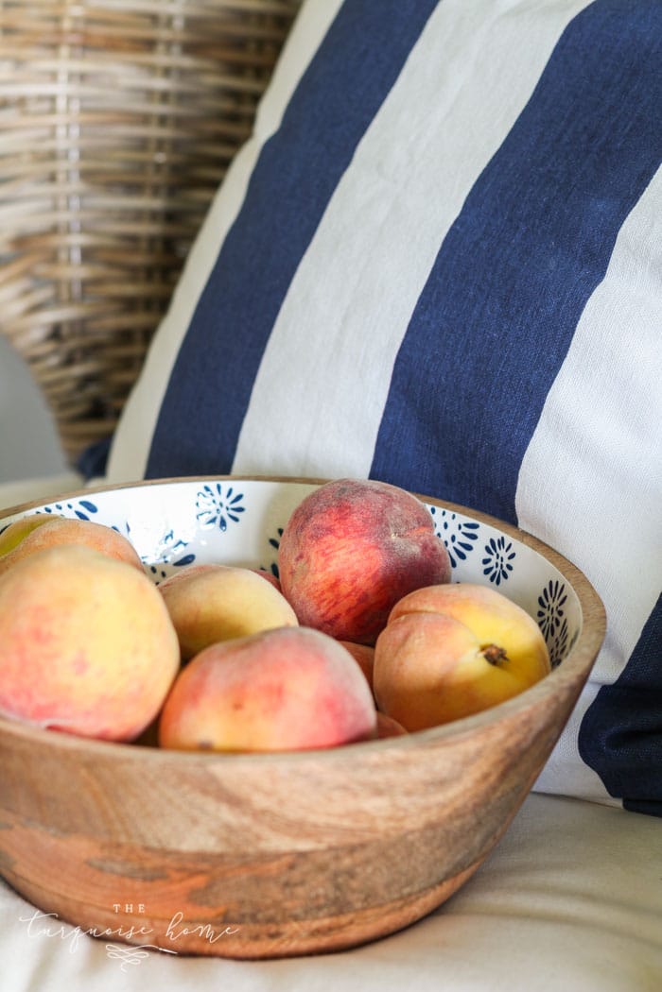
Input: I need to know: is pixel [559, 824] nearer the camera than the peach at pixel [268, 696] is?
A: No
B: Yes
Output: A
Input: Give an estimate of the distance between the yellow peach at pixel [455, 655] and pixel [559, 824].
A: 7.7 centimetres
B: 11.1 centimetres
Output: B
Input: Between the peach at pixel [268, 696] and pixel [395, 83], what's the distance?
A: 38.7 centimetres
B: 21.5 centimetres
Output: A
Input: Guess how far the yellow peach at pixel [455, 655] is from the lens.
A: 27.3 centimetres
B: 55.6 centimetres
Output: B
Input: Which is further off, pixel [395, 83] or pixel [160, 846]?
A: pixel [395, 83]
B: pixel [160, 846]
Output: A
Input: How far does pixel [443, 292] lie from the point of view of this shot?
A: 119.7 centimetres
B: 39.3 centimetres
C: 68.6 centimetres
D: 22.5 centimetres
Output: C
